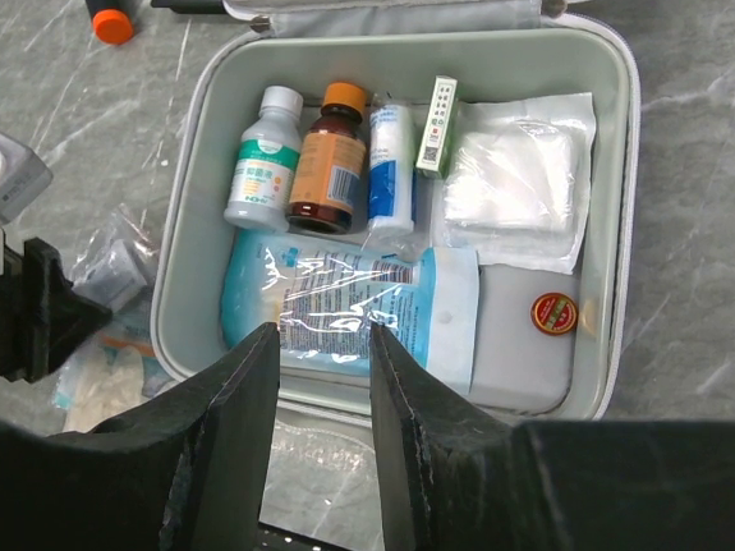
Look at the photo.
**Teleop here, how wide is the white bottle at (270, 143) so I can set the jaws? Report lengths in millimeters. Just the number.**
38

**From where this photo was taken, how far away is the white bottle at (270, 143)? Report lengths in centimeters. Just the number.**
33.9

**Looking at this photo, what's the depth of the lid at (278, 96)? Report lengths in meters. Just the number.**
0.351

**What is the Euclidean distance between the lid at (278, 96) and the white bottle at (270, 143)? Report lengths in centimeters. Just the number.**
3.9

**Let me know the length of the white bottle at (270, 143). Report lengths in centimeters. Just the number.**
10.1

